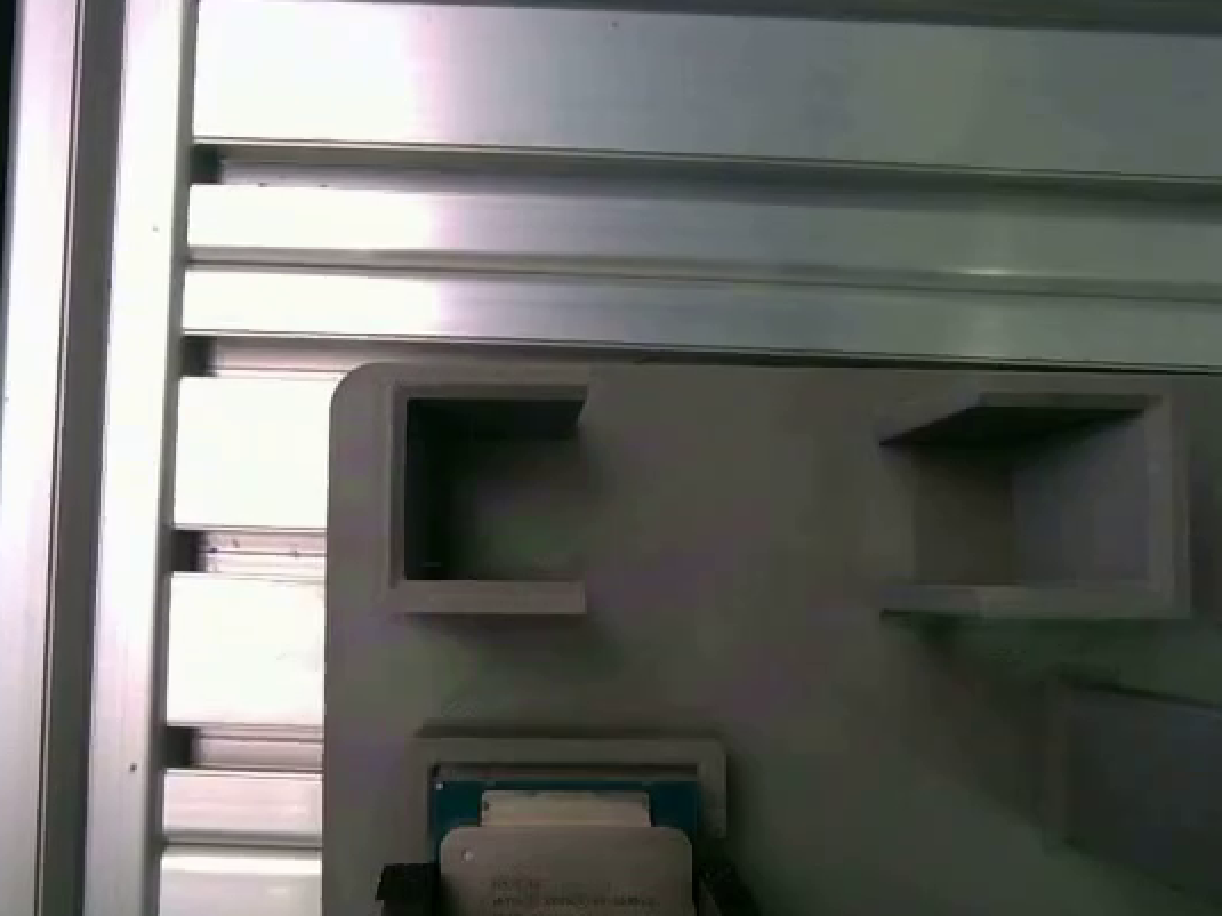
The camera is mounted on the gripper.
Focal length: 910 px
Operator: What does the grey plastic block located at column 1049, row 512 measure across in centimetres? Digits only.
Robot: 4.7
